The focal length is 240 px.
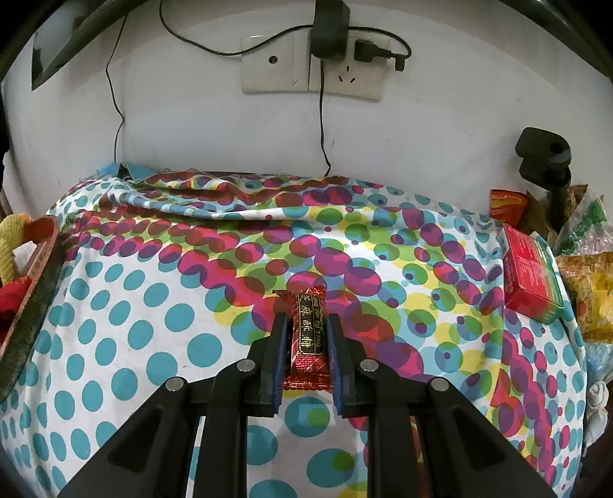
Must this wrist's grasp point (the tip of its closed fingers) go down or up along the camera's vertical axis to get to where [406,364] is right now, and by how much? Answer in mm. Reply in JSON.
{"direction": "down", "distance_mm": 31}

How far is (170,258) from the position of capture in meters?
0.191

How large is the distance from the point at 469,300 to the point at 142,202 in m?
0.358

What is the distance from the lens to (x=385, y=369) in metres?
0.074

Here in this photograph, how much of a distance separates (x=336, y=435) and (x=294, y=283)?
11.2cm

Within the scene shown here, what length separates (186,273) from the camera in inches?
7.09

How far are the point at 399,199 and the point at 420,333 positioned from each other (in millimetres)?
179

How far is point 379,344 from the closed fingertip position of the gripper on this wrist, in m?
0.053

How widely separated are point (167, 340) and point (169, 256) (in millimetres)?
88

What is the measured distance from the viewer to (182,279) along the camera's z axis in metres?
0.176

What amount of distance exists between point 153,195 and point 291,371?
0.924 ft

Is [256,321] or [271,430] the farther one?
[256,321]

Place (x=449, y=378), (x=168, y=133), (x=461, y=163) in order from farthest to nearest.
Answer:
(x=168, y=133) > (x=461, y=163) > (x=449, y=378)

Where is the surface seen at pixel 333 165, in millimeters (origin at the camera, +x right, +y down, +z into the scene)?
(36, -124, 291)

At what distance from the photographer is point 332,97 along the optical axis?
0.747 ft

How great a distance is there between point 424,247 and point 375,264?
0.063 m

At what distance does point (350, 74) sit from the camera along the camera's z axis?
0.655ft

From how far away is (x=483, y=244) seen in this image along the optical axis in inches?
8.77

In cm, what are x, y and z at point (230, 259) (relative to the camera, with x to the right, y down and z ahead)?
(-6.4, 0.0, 19.3)

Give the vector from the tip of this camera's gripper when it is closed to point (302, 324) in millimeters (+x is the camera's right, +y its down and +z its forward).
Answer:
(-3, -5, -15)

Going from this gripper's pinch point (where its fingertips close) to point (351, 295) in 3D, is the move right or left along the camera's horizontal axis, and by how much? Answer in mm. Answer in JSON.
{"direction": "right", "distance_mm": 32}

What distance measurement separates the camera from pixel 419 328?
15.1 centimetres

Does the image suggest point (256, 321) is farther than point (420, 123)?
No

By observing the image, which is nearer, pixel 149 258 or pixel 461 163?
pixel 149 258

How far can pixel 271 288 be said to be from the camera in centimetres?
17.4

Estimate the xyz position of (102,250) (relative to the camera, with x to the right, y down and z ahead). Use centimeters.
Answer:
(-23.2, -1.1, 19.5)

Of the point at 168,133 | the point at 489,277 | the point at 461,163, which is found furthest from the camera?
the point at 168,133
